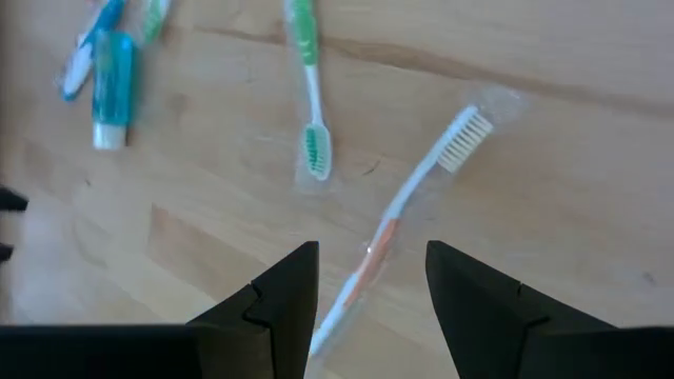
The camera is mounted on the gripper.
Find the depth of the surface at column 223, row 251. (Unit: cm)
24.5cm.
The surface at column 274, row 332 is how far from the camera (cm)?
6.0cm.
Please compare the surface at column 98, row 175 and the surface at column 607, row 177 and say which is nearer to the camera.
The surface at column 607, row 177.
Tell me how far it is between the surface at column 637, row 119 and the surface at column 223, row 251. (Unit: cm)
24.1cm.
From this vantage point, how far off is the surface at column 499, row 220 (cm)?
16.0cm.
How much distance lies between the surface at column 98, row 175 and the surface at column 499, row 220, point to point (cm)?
33.1cm.
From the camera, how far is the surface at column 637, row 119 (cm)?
13.4cm.
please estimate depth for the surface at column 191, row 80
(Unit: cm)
24.2cm.
